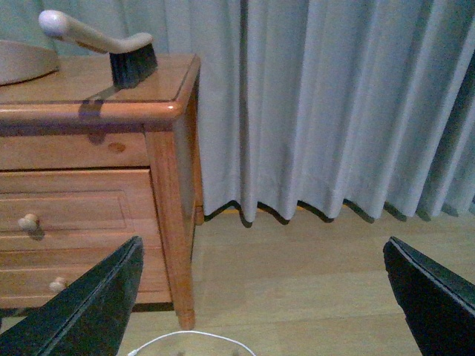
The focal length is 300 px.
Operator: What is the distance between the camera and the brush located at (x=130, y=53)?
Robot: 43.9cm
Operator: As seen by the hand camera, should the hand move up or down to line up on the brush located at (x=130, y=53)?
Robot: Up
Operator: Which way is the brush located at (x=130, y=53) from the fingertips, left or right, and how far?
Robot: 16.9cm to the left
